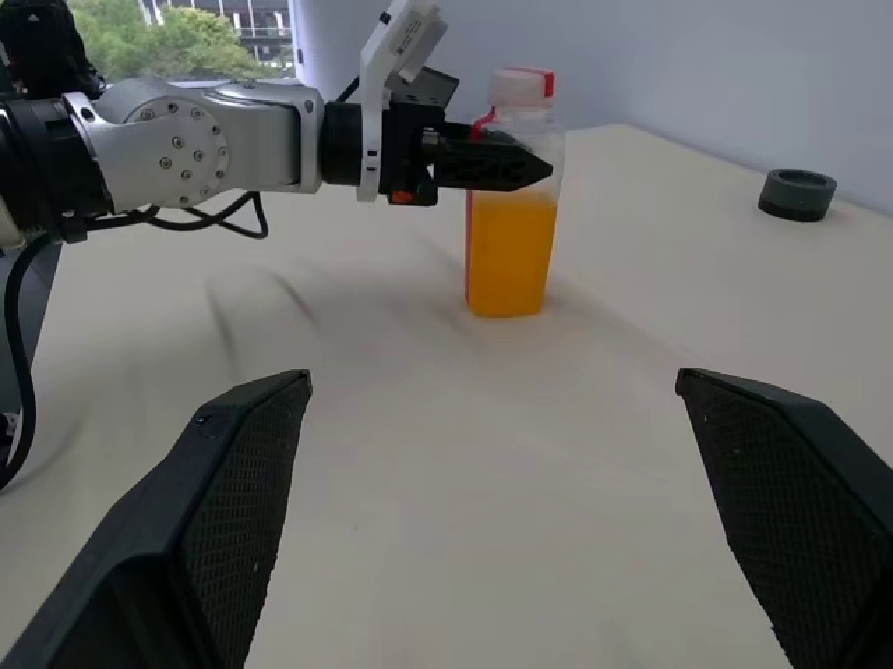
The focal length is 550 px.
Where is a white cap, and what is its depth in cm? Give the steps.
Pixel: (516, 87)
Edges: (491, 87), (554, 87)
Size in pixels = 554 - 491 = 63 px
Actual size: about 3.5 cm
Depth = focal length * actual size / size in pixels = 550 * 3.5 / 63 = 30.6 cm
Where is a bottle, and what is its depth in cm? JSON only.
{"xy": [509, 226], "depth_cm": 34.5}
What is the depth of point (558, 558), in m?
0.226
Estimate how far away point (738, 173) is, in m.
0.672
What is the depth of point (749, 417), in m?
0.081
